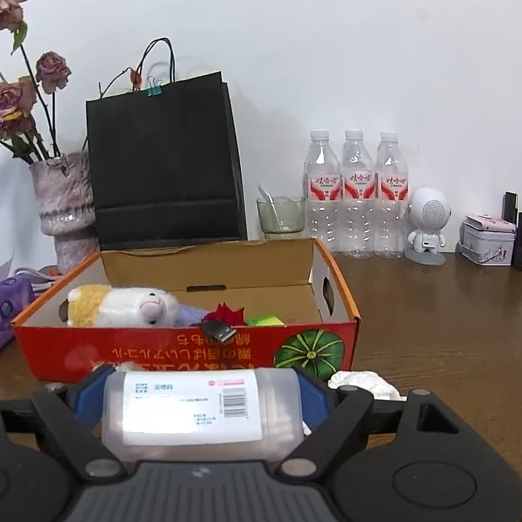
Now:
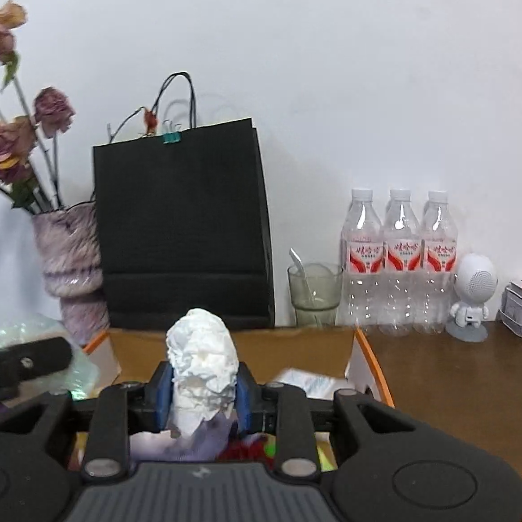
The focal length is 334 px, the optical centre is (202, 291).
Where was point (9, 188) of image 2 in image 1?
[9, 142]
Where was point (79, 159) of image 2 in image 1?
[70, 117]
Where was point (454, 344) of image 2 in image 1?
[415, 268]
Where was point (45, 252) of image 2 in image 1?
[41, 196]
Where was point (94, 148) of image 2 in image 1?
[87, 102]
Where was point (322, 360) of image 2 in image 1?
[287, 268]
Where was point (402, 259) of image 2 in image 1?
[357, 189]
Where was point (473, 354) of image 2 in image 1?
[433, 276]
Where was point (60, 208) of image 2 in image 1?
[56, 155]
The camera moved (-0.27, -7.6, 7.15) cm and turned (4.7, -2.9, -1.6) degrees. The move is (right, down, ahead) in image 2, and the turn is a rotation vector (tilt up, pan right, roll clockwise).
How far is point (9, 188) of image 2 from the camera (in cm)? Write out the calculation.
Same point in image 1: (9, 142)
Lens distortion: too large to triangulate
Depth ≈ 49.4 cm
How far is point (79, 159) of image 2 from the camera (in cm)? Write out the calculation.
Same point in image 1: (70, 117)
Lens distortion: too large to triangulate
Depth ≈ 57.0 cm
